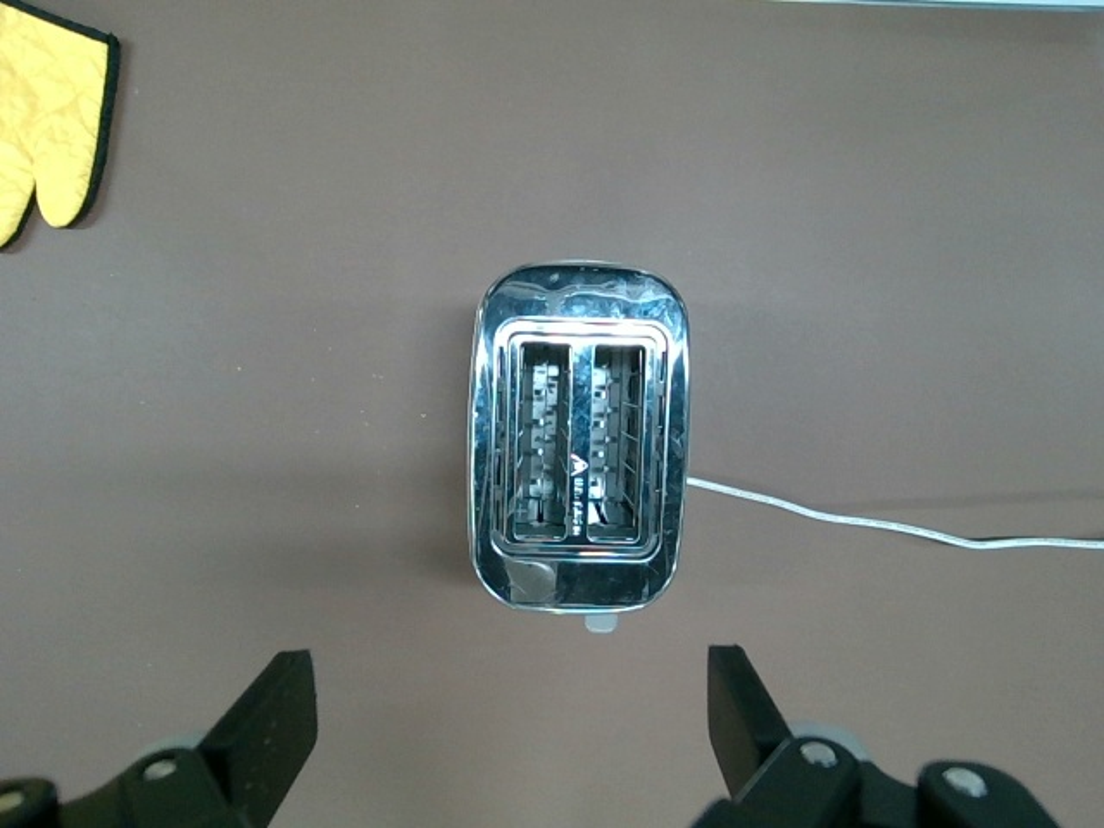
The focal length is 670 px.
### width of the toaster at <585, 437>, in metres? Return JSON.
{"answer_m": 0.153}

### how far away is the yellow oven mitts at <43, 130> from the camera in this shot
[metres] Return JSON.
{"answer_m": 0.599}

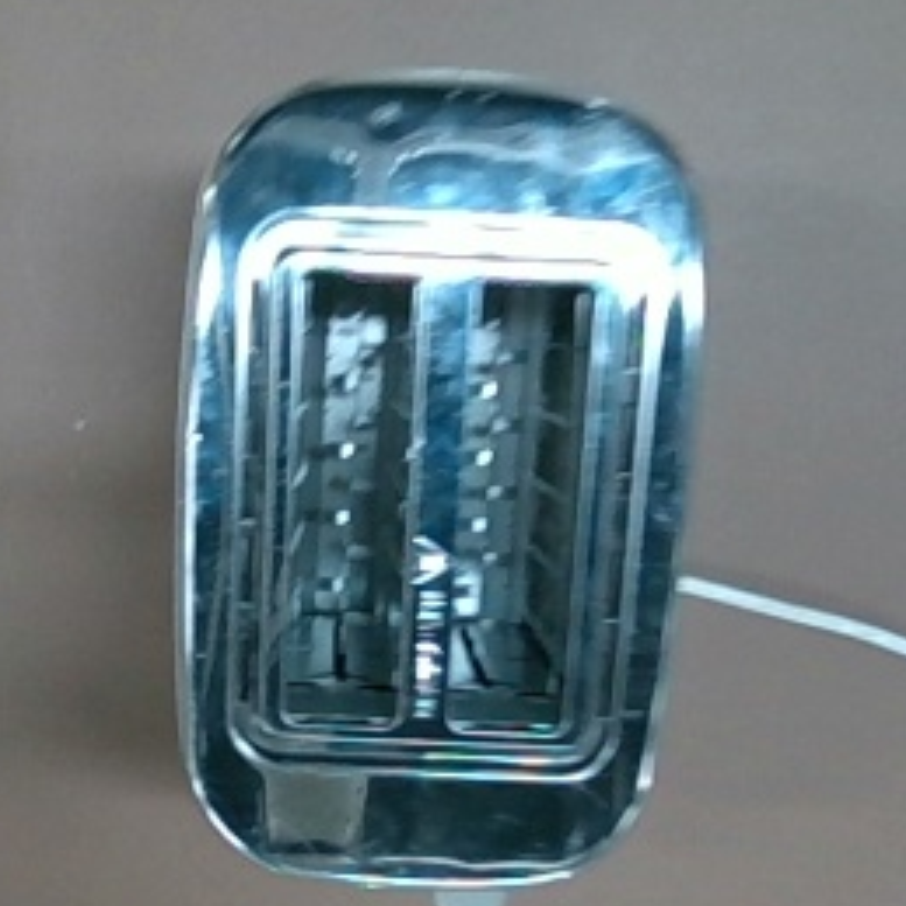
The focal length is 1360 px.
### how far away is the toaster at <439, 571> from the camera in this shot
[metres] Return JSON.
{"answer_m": 0.425}

